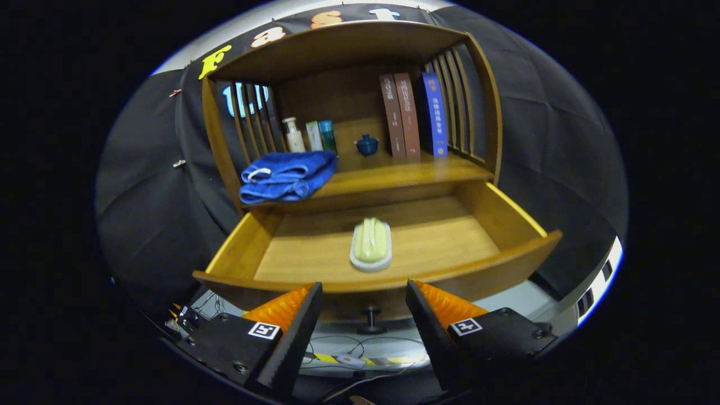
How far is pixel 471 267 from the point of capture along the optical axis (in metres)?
0.144

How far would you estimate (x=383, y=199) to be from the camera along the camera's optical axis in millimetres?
473

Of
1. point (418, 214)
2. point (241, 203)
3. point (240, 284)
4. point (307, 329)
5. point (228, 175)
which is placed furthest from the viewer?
point (418, 214)

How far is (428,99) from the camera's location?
349mm

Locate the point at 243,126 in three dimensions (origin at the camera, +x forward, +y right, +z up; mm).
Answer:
(340, -300, 238)

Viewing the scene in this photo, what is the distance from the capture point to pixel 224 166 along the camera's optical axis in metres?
0.282

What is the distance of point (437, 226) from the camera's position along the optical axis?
371 mm

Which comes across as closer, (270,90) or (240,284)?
(240,284)

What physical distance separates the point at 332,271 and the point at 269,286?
6.30 inches

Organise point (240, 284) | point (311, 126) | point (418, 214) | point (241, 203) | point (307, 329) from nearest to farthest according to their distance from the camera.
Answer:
point (307, 329) < point (240, 284) < point (241, 203) < point (418, 214) < point (311, 126)

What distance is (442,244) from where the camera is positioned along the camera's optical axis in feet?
1.063

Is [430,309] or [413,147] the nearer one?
[430,309]

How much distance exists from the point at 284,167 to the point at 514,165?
952 mm

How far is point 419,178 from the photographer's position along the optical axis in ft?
1.065

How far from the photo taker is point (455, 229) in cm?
35.5

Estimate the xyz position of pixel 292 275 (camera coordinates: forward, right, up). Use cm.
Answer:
(30.9, -13.5, -14.3)

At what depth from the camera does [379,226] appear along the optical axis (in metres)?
0.359

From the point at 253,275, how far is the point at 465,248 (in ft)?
1.398

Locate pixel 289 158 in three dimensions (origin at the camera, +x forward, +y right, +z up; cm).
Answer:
(38.6, -17.2, 13.7)

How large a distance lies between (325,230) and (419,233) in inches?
8.30

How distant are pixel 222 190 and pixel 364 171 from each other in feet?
3.776

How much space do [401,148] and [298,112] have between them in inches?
15.41
